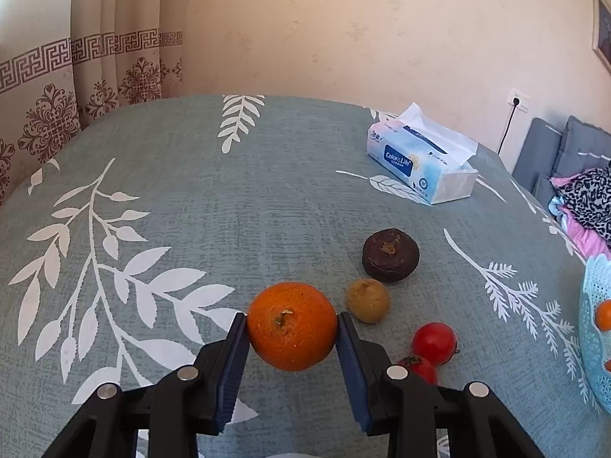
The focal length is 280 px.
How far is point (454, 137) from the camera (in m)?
0.28
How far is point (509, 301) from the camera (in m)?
0.19
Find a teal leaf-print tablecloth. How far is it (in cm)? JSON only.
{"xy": [159, 222], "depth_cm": 20.7}
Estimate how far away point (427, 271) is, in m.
0.21
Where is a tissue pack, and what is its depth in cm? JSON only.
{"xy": [424, 162], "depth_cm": 26.7}
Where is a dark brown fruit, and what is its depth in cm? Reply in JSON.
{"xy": [390, 254], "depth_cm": 18.9}
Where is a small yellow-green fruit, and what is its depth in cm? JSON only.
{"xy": [367, 301], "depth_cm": 15.8}
